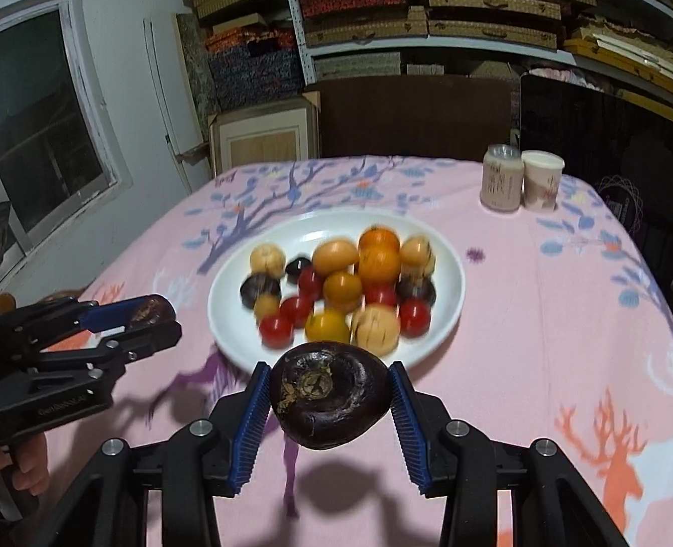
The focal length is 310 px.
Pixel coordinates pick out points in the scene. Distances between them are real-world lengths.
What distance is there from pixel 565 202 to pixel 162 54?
1.750 meters

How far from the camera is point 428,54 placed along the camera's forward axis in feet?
3.387

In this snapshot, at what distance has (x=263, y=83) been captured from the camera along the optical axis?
1361 millimetres

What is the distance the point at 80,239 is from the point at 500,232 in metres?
1.477

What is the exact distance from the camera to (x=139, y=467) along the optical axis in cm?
5.6

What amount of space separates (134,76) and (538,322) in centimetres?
171.1

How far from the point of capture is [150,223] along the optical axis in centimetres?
134.1

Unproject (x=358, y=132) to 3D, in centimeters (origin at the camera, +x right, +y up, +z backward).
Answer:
(10.0, 62.5, -127.6)

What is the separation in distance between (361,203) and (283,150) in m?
1.048

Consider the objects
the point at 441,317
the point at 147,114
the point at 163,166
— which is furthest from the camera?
the point at 163,166

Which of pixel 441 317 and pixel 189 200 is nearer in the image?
pixel 441 317

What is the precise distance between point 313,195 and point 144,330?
0.426m

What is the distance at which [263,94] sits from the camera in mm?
1401

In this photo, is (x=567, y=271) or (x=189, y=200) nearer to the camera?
(x=567, y=271)

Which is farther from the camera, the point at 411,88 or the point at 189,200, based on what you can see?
the point at 411,88

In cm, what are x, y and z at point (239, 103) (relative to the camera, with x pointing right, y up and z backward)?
(-53.1, 95.2, -147.4)

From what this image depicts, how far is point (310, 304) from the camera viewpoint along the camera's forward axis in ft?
0.925

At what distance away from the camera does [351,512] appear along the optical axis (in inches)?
6.32

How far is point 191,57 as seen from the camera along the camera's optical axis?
1.246 metres

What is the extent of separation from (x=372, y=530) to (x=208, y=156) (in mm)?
1846

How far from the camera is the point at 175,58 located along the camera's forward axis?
3.826 feet

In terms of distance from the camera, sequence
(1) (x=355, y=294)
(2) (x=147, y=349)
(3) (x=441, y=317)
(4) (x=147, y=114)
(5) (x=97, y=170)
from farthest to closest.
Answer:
1. (4) (x=147, y=114)
2. (5) (x=97, y=170)
3. (1) (x=355, y=294)
4. (3) (x=441, y=317)
5. (2) (x=147, y=349)

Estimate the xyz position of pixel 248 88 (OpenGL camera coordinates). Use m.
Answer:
(-0.462, 0.999, -1.404)
